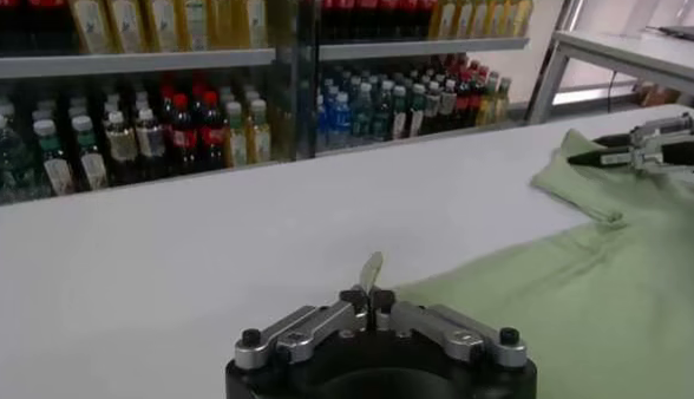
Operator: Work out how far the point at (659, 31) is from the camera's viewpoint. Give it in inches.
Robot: 59.0
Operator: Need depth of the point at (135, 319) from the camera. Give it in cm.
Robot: 23.7
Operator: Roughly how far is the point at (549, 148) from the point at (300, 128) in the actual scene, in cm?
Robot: 70.5
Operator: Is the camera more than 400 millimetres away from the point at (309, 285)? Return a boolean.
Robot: false
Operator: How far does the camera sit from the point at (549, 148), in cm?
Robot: 50.7
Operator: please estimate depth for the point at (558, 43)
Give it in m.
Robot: 1.316
